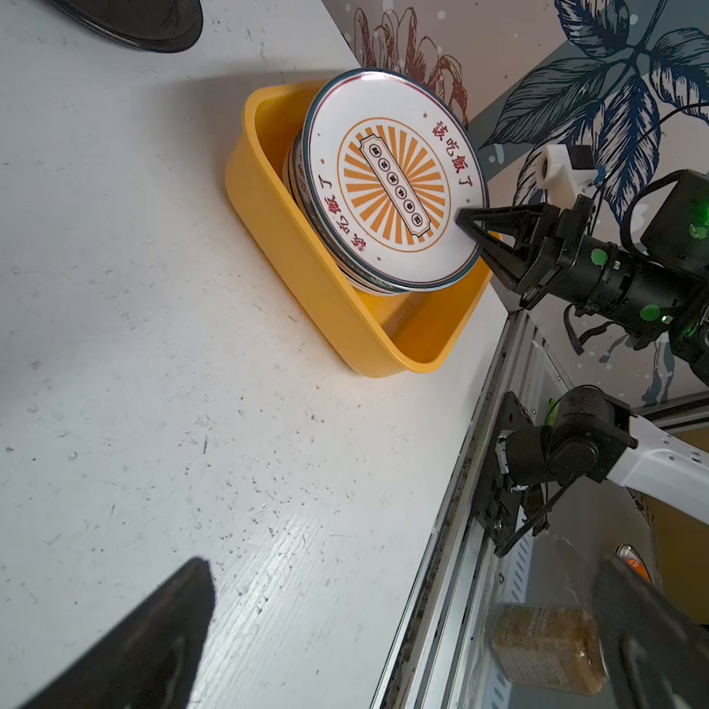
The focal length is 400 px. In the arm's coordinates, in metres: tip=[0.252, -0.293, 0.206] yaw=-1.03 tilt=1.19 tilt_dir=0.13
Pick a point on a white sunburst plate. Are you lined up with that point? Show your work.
White sunburst plate: pixel (387, 156)
Spot straight below the gripper: (139, 596)
Offset right in the image: about 0.070 m
Offset up in the image: about 0.307 m
Image right, in the arm's axes = (cos(yaw), sin(yaw)) = (cos(-1.03), sin(-1.03)) = (0.515, -0.857)
Image up, in the arm's axes = (-sin(yaw), cos(yaw)) = (0.857, 0.515)
Move = offset right * image right + offset up * image up = 0.070 * (0.515, -0.857) + 0.307 * (0.857, 0.515) = (0.299, 0.098) m
New position = tip + move = (0.252, -0.293) + (0.299, 0.098) = (0.551, -0.195) m
Distance to move = sqrt(0.299^2 + 0.098^2) = 0.315 m
Lined up (within 0.02 m)? 0.315 >= 0.02, so no
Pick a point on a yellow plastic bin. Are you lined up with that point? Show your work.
Yellow plastic bin: pixel (379, 350)
Spot straight below the gripper: (139, 596)
Offset right in the image: about 0.107 m
Offset up in the image: about 0.159 m
Image right, in the arm's axes = (cos(yaw), sin(yaw)) = (cos(-1.03), sin(-1.03)) = (0.515, -0.857)
Image up, in the arm's axes = (-sin(yaw), cos(yaw)) = (0.857, 0.515)
Move = offset right * image right + offset up * image up = 0.107 * (0.515, -0.857) + 0.159 * (0.857, 0.515) = (0.191, -0.010) m
New position = tip + move = (0.252, -0.293) + (0.191, -0.010) = (0.443, -0.303) m
Distance to move = sqrt(0.191^2 + (-0.010)^2) = 0.191 m
Lined up (within 0.02 m)? 0.191 >= 0.02, so no
